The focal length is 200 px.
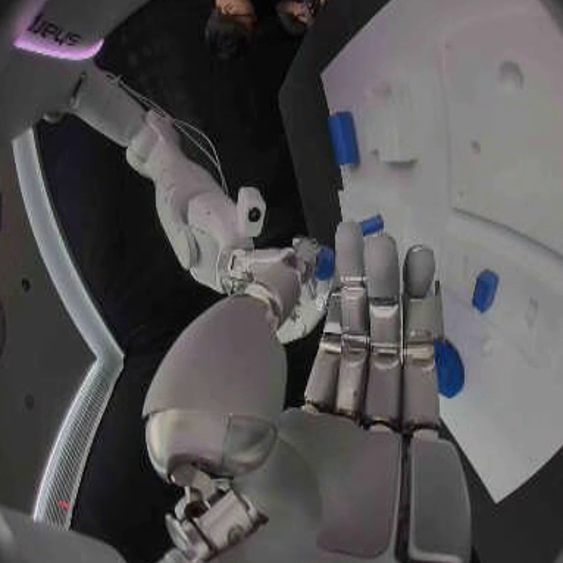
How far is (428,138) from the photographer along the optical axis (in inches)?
5.14

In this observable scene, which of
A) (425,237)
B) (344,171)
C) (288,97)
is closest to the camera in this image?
(425,237)

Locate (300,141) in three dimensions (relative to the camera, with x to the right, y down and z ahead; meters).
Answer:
(0.052, -0.330, 0.530)

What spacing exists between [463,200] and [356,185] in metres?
0.197

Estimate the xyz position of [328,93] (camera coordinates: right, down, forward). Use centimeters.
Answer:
(7.4, -25.4, 27.1)

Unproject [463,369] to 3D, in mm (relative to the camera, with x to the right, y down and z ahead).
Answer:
(198, 75, 149)

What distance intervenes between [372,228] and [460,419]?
235 millimetres

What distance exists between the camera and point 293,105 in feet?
1.562

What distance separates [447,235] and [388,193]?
96mm

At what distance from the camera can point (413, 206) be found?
7.18 inches

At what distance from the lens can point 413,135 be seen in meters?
0.147

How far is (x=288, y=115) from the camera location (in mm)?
541

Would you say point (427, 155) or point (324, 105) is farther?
point (324, 105)

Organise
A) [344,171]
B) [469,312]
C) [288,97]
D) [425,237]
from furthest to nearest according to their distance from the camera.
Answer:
[288,97] → [344,171] → [425,237] → [469,312]

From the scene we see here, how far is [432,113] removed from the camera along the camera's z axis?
11.4 cm

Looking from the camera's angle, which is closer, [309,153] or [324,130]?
[324,130]

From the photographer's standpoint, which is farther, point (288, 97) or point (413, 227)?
point (288, 97)

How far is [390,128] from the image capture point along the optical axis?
174 millimetres

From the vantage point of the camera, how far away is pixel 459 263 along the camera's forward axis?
0.135 m

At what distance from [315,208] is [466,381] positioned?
21.42 inches

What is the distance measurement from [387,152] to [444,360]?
0.200 meters

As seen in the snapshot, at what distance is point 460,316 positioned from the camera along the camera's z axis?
145mm
